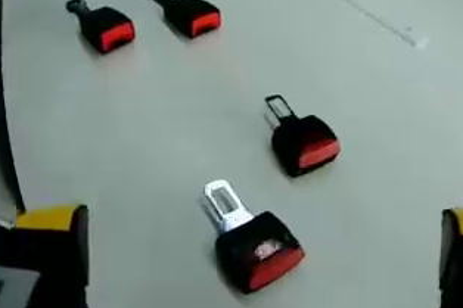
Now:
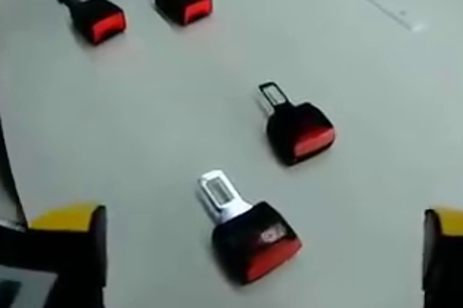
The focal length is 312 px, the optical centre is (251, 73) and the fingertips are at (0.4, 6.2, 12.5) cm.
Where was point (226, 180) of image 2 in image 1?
[230, 190]
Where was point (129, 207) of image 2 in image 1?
[130, 213]
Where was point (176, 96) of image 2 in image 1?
[182, 107]
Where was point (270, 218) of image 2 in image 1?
[274, 228]
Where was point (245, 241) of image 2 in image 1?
[248, 250]
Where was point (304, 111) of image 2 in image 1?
[309, 123]
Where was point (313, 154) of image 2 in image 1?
[318, 165]
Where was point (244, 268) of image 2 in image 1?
[246, 277]
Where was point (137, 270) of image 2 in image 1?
[137, 276]
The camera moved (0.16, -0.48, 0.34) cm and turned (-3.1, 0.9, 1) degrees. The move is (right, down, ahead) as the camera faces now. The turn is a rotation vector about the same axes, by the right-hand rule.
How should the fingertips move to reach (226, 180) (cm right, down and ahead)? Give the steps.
Same point in image 1: (230, 190)
Lens distortion: small
Without the rotation = (230, 190) rotated by (3.1, -0.9, -1) degrees = (227, 172)
Parallax in y = 172 − 180 = -8 px, too small to triangulate
Depth by eye ≈ 24.2 cm
Right of the camera ≈ -2.0 cm
Down from the camera ≈ 8.7 cm
Offset = (right, down, depth) − fingertips = (-2.0, 8.7, 24.2) − (0.4, 6.2, 12.5) = (-2.4, 2.5, 11.7) cm
Would closing now pinch that exact spot? no
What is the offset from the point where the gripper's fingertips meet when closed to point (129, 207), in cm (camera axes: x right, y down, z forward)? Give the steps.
Same point in image 1: (130, 213)
Lens distortion: too large to triangulate
Depth by eye ≈ 21.1 cm
Right of the camera ≈ -9.4 cm
Down from the camera ≈ 10.3 cm
Offset = (right, down, depth) − fingertips = (-9.4, 10.3, 21.1) − (0.4, 6.2, 12.5) = (-9.8, 4.1, 8.6) cm
Would closing now pinch that exact spot? no
